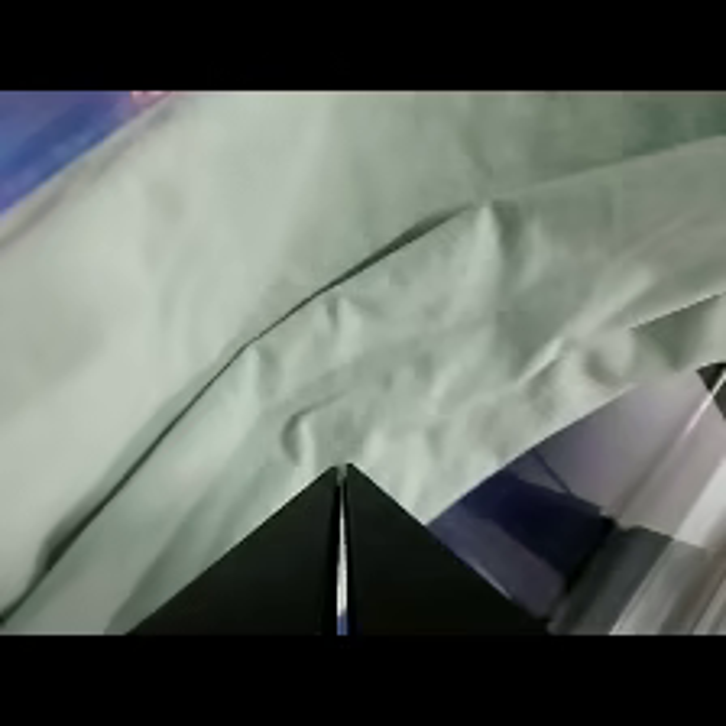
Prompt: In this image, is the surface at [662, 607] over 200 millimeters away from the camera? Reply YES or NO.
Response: YES

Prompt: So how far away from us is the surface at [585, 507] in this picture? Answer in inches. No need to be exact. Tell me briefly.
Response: The surface at [585, 507] sits 16 inches from the camera.

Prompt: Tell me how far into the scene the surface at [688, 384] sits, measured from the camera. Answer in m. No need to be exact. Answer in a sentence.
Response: Relative to the camera, the surface at [688, 384] sits at a depth of 0.43 meters.

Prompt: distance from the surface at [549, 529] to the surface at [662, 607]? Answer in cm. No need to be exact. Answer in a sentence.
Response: The segment joining the surface at [549, 529] and the surface at [662, 607] has a length of 12 centimeters.

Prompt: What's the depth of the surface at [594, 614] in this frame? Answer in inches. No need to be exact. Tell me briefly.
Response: The depth of the surface at [594, 614] is 17 inches.

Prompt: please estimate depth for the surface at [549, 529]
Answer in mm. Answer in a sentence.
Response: The camera sees the surface at [549, 529] at a depth of 389 millimeters.

